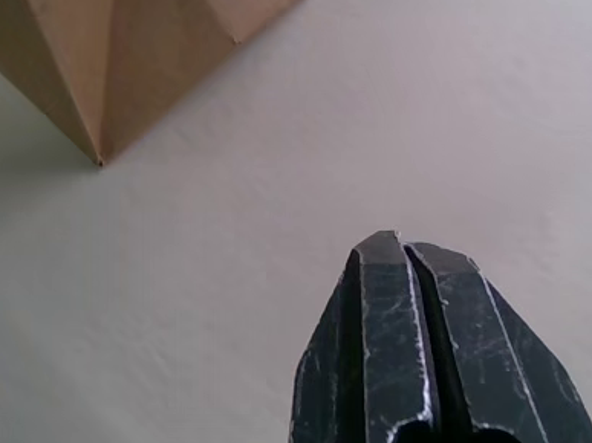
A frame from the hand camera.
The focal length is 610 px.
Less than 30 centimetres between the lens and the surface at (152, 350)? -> Yes
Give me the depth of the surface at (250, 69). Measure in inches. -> 6.8 inches
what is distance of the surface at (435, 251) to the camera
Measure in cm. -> 8.1 centimetres
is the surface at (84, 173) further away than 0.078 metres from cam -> Yes
